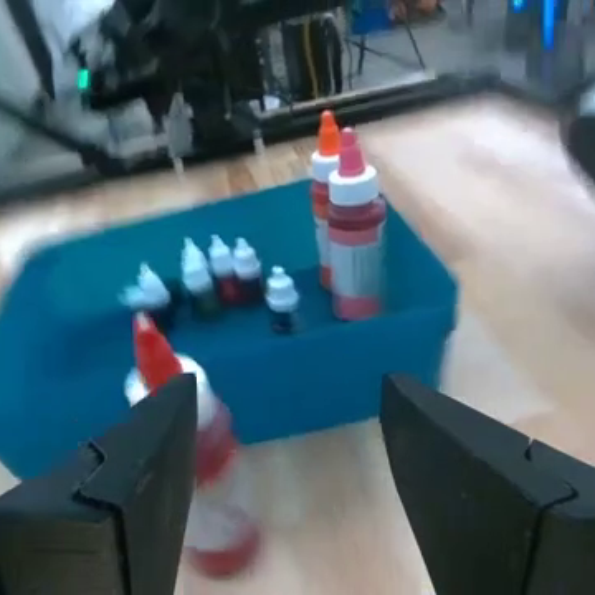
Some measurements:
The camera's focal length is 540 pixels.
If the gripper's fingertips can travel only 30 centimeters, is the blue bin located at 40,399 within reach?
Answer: Yep.
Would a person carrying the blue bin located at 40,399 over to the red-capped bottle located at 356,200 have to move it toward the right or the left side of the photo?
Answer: right
